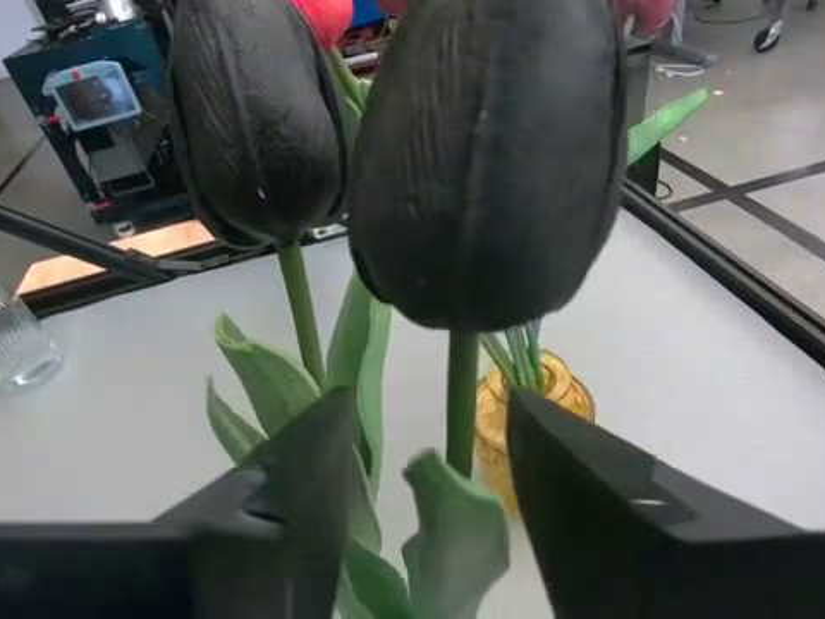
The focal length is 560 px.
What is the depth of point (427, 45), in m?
0.073
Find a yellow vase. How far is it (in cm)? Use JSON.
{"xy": [564, 386], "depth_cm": 31.2}
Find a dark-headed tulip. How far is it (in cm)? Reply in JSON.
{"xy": [485, 189], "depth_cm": 7.5}
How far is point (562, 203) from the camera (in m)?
0.077
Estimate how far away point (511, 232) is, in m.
0.077
